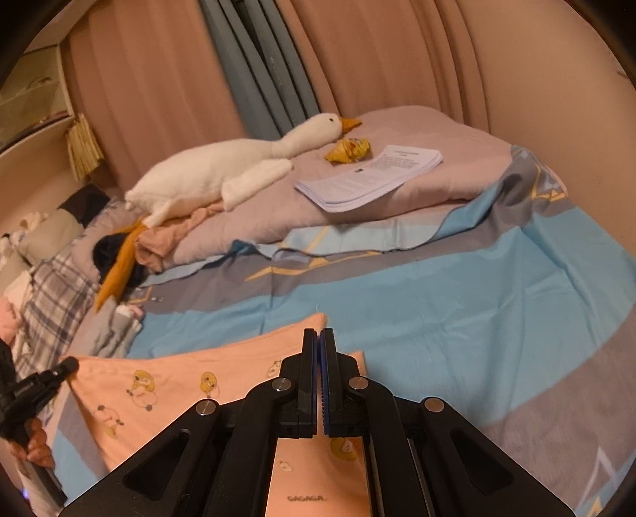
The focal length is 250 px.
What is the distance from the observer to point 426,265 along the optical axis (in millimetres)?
332

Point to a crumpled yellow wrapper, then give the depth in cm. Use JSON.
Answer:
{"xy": [348, 149], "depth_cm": 61.3}

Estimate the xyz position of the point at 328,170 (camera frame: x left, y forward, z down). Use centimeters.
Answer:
(-2.9, 60.5, -27.2)

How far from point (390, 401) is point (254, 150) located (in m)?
0.800

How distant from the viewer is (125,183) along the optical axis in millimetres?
1216

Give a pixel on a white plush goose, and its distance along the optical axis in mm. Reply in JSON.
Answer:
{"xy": [223, 171], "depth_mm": 641}

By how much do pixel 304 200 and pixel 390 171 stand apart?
19.9cm

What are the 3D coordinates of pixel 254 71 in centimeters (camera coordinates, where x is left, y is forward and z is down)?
(30.1, 84.6, -96.5)

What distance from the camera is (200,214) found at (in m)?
0.646

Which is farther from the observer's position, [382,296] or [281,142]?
[281,142]

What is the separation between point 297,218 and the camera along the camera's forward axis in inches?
18.81

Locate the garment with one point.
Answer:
(179, 377)

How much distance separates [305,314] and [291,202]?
10.45 inches

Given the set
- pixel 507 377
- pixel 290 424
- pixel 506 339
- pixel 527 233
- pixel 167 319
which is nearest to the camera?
pixel 290 424

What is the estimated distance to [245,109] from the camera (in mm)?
994

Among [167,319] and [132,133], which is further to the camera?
[132,133]

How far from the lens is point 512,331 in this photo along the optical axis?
0.685ft

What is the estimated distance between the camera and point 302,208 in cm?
48.0

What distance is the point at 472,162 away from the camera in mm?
397

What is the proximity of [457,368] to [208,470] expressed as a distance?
25.0 cm
